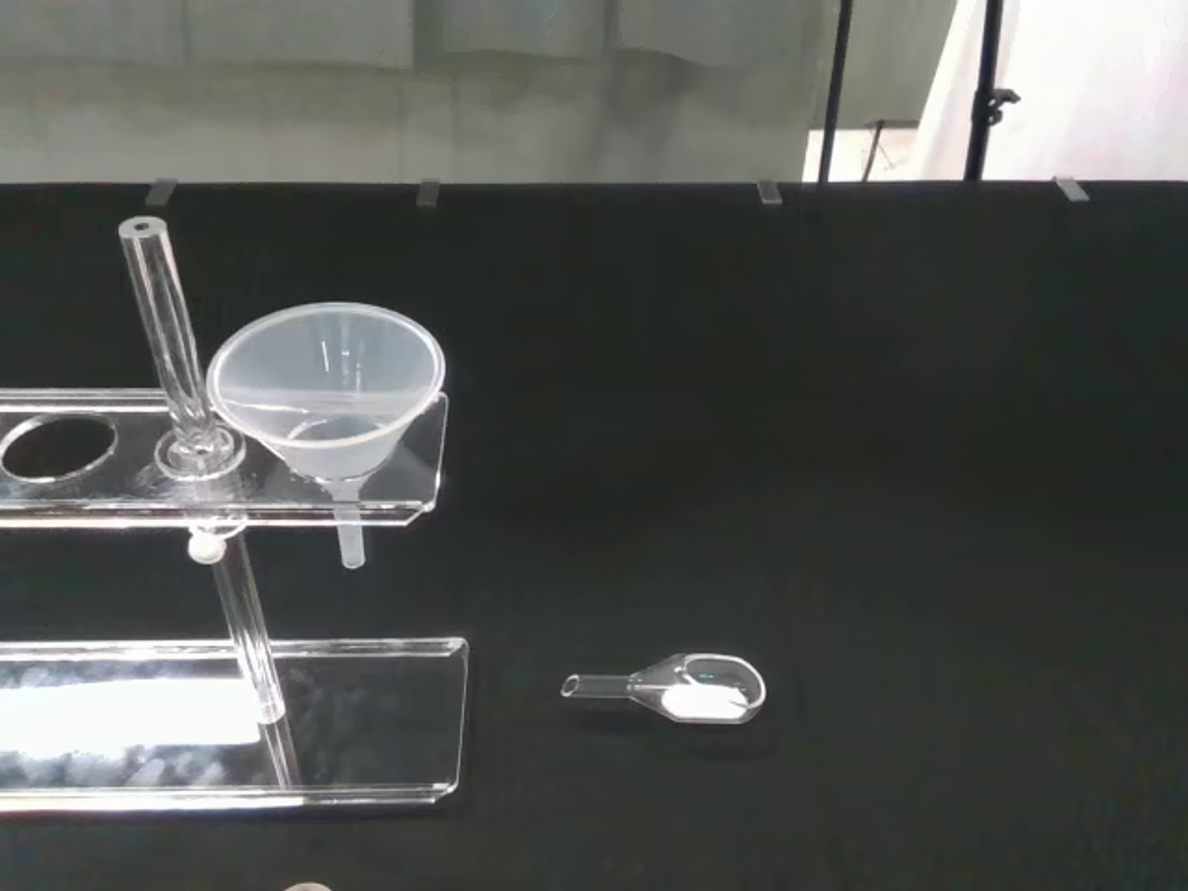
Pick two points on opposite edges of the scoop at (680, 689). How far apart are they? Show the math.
Actual size ~ 10.8 cm
Endpoints: (561, 689), (765, 689)
Size in pixels = 765 - 561 = 204 px
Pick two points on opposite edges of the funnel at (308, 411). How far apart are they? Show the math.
Actual size ~ 7.9 cm
Endpoints: (210, 367), (393, 449)
Size in pixels = sqrt((393 - 210)**2 + (449 - 367)**2) = 201 px
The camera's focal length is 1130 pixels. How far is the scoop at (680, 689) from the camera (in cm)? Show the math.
Distance from the camera = focal length * actual size / size in pixels = 1130 * 10.8 / 204 = 59.8 cm
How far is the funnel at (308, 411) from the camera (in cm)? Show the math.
Distance from the camera = focal length * actual size / size in pixels = 1130 * 7.9 / 201 = 44.4 cm
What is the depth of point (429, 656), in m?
0.620
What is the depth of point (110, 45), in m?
1.077
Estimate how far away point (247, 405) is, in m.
0.458
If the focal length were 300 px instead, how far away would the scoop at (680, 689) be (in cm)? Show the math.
Distance from the camera = focal length * actual size / size in pixels = 300 * 10.8 / 204 = 15.9 cm
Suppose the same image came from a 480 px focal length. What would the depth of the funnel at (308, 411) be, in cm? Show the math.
Distance from the camera = focal length * actual size / size in pixels = 480 * 7.9 / 201 = 18.9 cm
